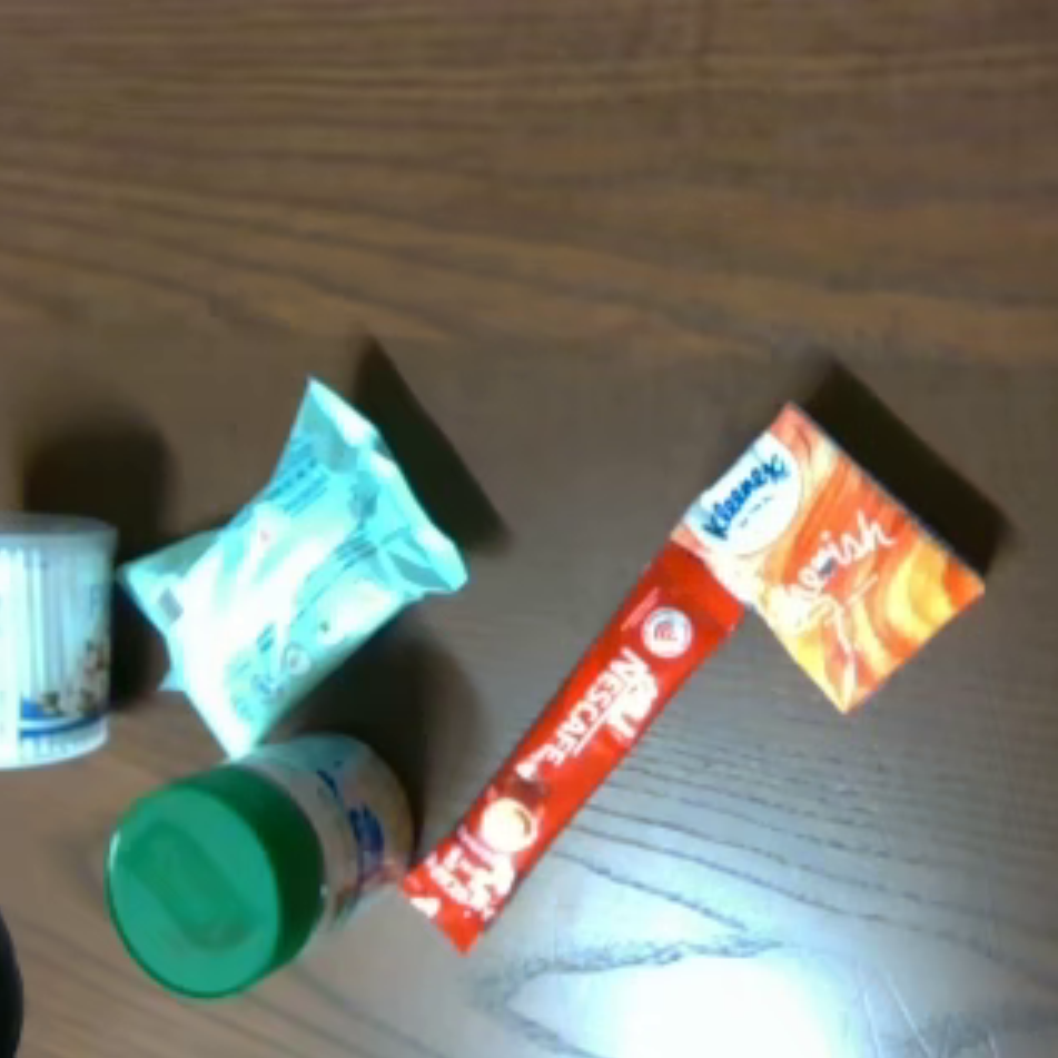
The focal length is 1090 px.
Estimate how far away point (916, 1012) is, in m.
0.325
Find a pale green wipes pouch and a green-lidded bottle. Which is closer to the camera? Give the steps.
Pale green wipes pouch: pixel (265, 595), depth: about 36.6 cm
Green-lidded bottle: pixel (248, 852), depth: about 31.1 cm
Depths: 31.1 < 36.6
Closer: green-lidded bottle
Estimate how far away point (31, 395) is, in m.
0.438
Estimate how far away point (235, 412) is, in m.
0.402
